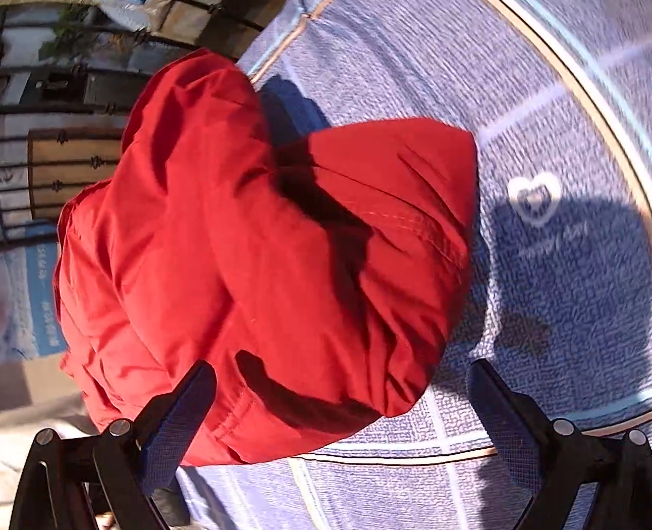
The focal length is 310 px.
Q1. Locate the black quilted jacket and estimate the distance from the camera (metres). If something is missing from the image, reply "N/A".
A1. N/A

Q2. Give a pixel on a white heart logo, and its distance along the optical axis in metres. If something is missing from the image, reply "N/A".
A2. <535, 198>, 0.137 m

